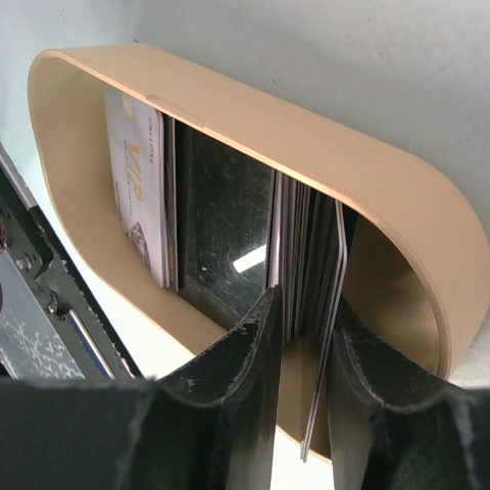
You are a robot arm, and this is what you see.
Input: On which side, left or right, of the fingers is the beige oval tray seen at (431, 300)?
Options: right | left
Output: right
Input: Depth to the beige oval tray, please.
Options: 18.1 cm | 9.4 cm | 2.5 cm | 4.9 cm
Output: 9.4 cm
